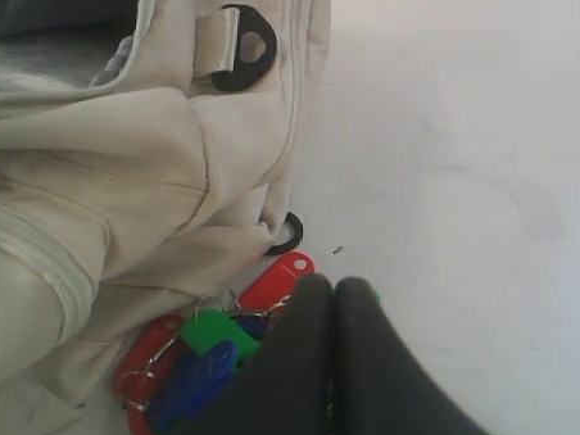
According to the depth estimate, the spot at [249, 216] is 0.311 metres from the camera.
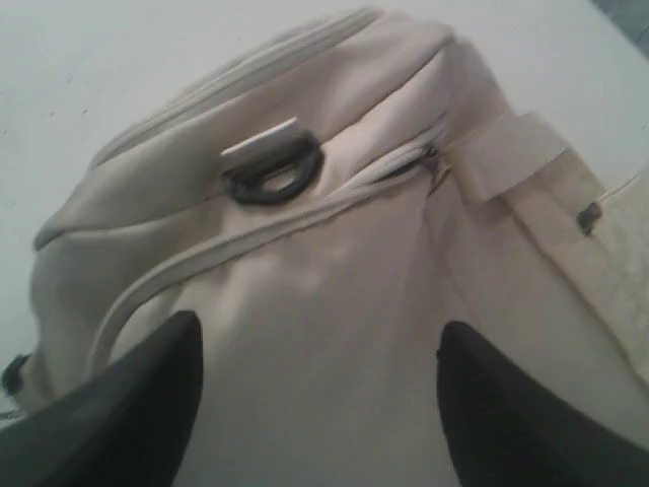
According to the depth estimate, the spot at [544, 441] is 0.072 metres from the camera.
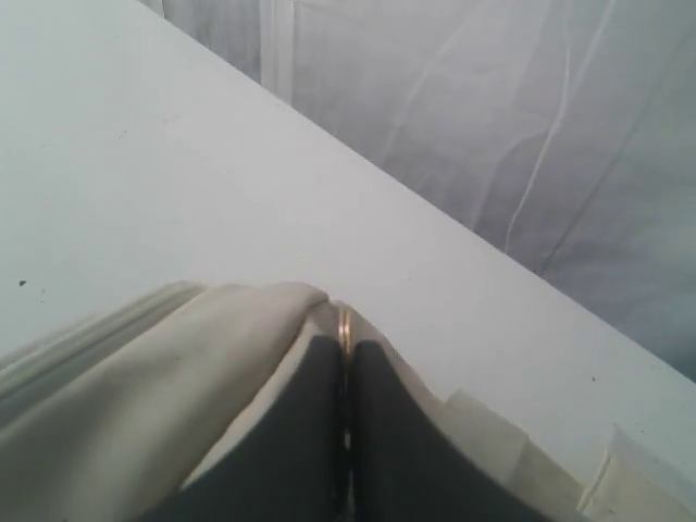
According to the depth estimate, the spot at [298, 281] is 0.381 metres from the camera.
